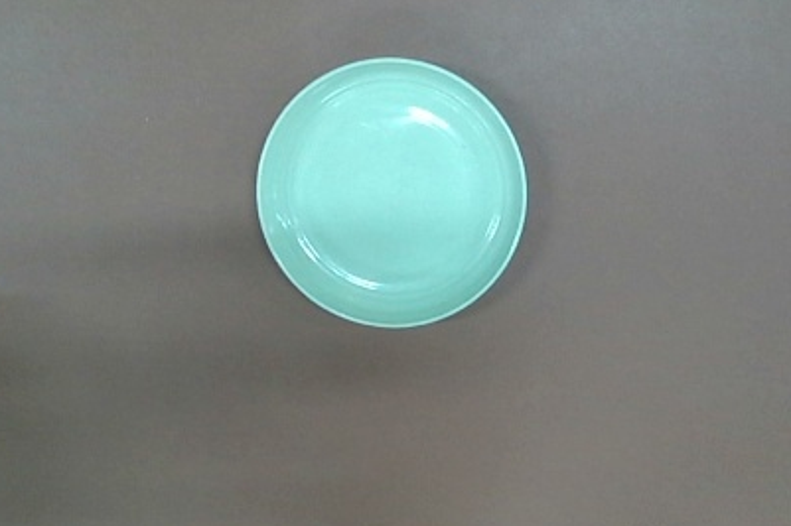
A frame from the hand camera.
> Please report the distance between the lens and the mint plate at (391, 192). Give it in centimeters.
Approximately 58.1 cm.
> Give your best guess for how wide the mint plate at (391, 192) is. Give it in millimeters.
About 198 mm across.
